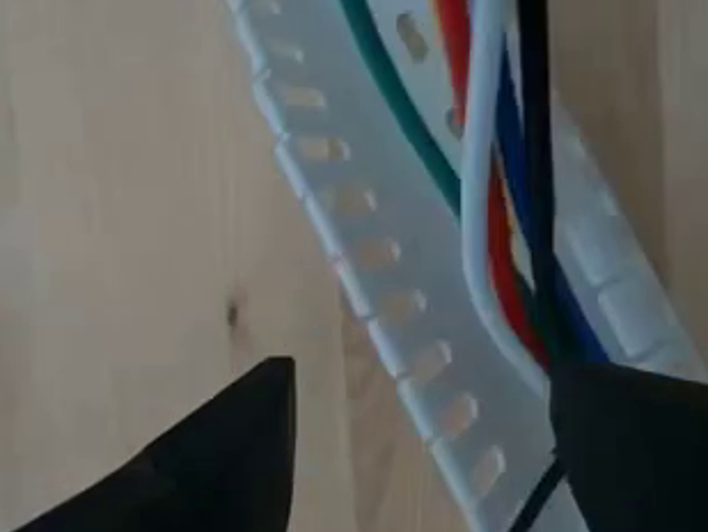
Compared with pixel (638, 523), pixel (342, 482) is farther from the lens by 14cm.
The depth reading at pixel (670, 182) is 17cm.
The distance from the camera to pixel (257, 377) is 10cm.
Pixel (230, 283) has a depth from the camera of 23cm.
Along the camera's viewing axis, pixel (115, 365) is 26cm out.
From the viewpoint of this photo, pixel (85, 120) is 25cm away.
